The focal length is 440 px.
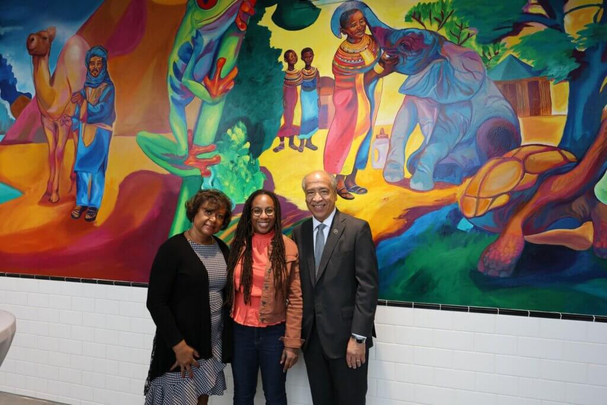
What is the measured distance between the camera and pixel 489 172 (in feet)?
8.52

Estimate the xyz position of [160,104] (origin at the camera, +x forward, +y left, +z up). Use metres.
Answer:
(3.32, 1.08, 0.74)

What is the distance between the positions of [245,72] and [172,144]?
0.76m

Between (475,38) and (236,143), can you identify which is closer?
(475,38)

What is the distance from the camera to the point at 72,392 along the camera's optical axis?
353cm

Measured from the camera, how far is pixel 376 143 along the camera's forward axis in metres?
2.81

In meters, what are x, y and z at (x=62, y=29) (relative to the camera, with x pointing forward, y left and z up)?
(3.62, 1.98, 1.42)

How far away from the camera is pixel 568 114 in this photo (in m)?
2.47

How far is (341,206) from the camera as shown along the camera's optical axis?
2.87 metres

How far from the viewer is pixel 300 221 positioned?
2.97 m

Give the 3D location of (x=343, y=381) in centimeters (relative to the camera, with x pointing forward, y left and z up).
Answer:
(242, -22, -98)

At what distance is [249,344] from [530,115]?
2.08 meters

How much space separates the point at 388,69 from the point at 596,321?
6.17ft

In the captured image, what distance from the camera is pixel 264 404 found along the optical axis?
300 cm

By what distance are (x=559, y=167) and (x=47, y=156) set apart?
3731 millimetres

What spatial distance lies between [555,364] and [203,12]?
3250 millimetres

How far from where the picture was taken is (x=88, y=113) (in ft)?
11.5

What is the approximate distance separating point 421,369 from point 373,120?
158cm

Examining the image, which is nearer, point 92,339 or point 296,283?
point 296,283

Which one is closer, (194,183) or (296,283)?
(296,283)

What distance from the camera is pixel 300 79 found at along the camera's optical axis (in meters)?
2.99
